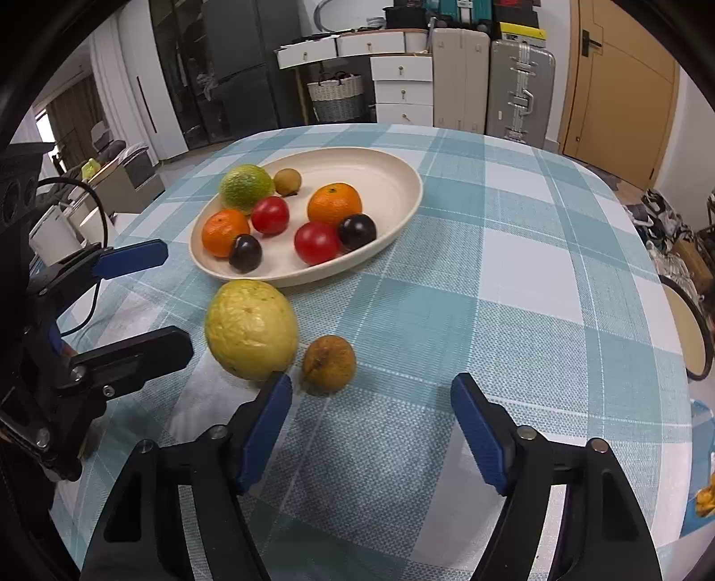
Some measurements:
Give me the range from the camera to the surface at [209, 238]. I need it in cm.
~18 cm
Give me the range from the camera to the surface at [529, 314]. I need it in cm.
~15 cm
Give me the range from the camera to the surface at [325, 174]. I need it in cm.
~27 cm
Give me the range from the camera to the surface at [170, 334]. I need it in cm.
~8 cm
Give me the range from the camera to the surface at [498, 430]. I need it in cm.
~7 cm
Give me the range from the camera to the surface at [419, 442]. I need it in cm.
~12 cm
